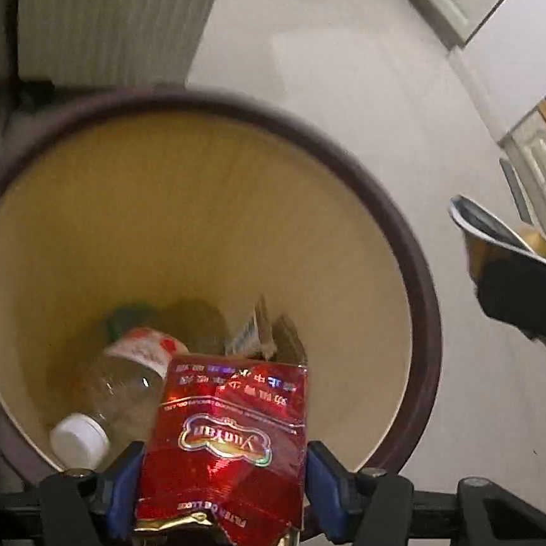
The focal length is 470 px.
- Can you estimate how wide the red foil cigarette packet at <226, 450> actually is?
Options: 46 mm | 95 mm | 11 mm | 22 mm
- 46 mm
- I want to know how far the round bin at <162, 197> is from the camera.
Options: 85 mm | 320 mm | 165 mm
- 320 mm
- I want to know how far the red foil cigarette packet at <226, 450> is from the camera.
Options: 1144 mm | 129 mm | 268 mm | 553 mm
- 129 mm
